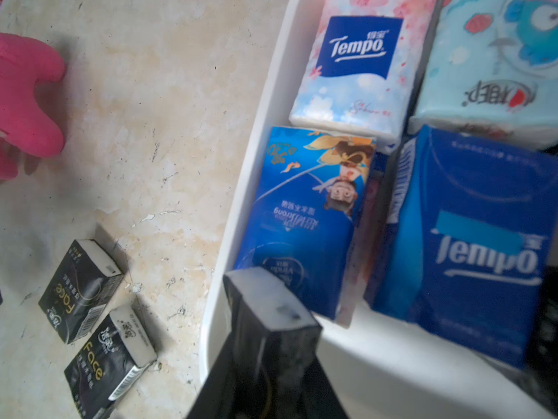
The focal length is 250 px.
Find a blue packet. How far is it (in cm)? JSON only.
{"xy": [474, 209], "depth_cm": 9.1}
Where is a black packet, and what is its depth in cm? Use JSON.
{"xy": [86, 280], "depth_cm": 19.2}
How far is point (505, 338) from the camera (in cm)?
8.4
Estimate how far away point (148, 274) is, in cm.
20.4
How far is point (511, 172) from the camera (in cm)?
9.0
